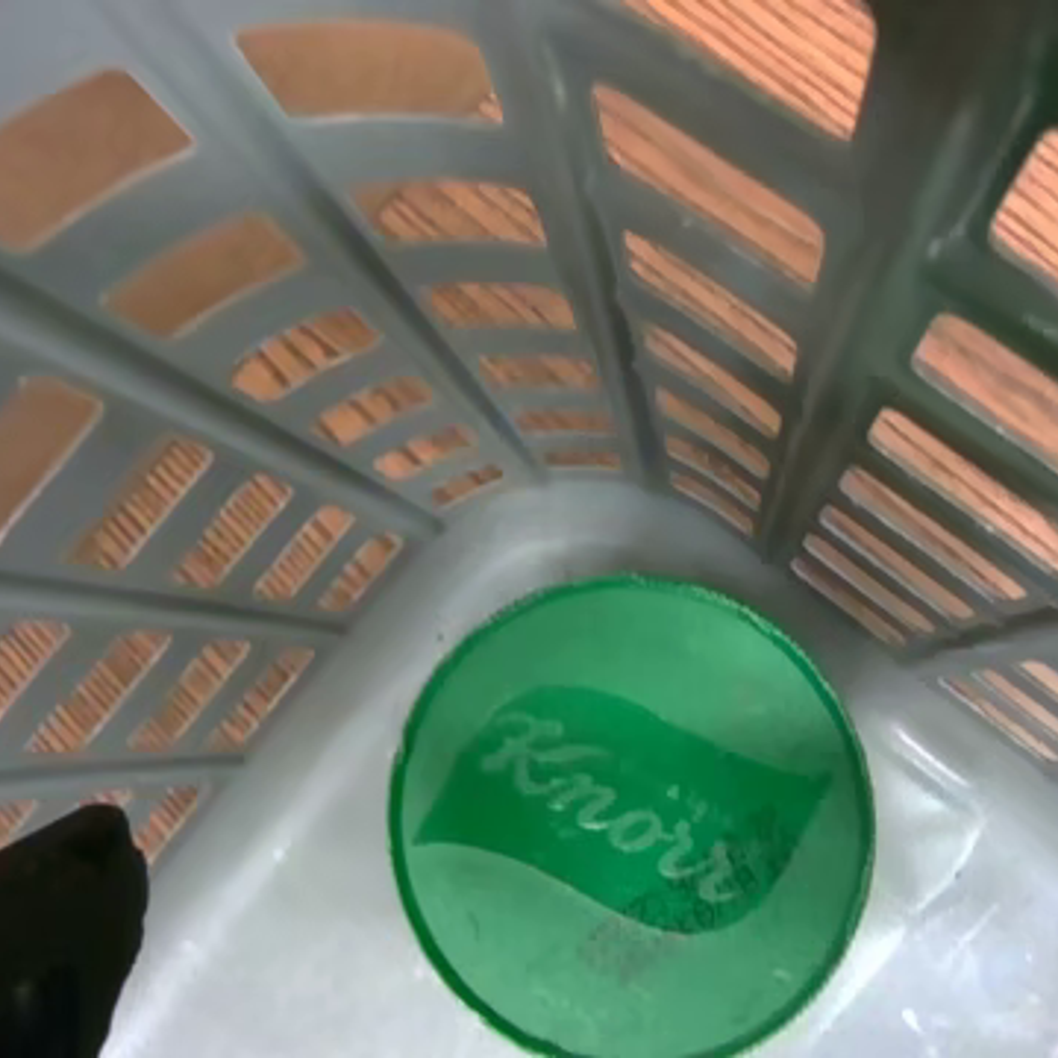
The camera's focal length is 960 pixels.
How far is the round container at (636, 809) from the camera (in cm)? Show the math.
Physical span ≈ 6.8 cm
Edges: (392, 817), (871, 817)
Span in the image = 871 − 392 = 479 px
Distance from the camera = focal length × physical span / span in the image = 960 × 6.8 / 479 = 13.6 cm
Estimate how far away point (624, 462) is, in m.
0.198
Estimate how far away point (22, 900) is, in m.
0.077
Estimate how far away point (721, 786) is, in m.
0.134
